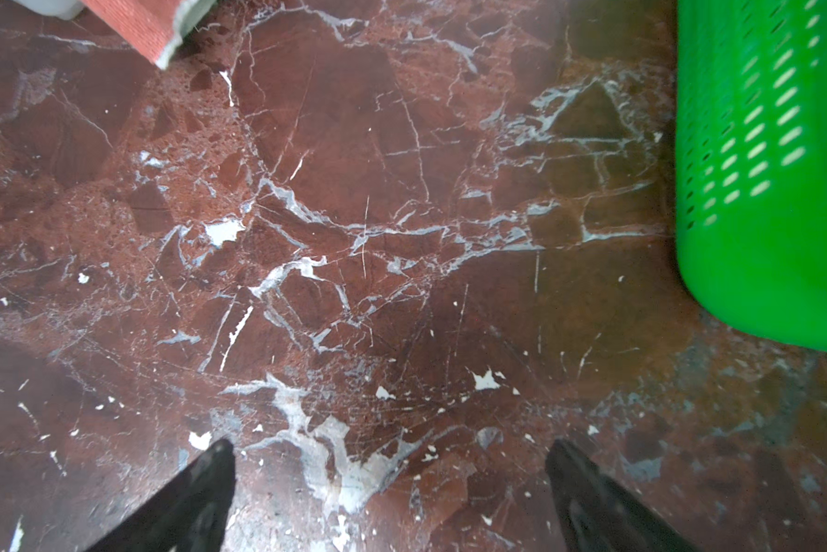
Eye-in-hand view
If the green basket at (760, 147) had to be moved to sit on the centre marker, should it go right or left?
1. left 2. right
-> 1. left
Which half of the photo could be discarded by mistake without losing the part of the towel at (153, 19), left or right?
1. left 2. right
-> 2. right
